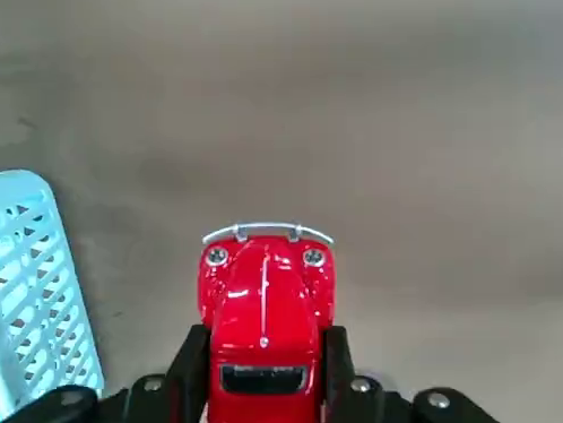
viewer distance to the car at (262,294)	0.138 meters
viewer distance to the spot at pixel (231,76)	0.391 meters
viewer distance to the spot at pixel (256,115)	0.401 meters
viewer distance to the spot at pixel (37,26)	0.378 meters
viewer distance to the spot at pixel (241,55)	0.386 meters
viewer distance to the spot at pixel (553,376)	0.484 meters
